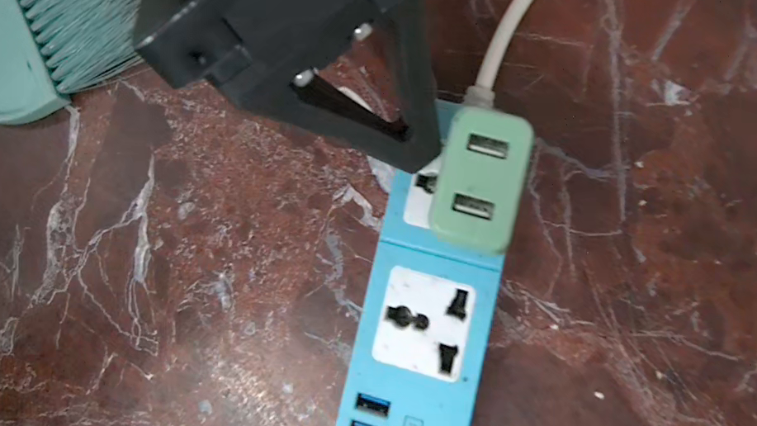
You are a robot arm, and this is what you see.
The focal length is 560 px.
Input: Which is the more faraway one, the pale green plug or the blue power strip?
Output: That's the blue power strip.
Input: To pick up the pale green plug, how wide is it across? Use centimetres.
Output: Approximately 2.6 centimetres.
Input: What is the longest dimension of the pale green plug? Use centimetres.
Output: It measures roughly 4.0 centimetres.
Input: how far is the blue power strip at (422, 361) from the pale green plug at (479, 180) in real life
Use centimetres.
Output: roughly 7.7 centimetres
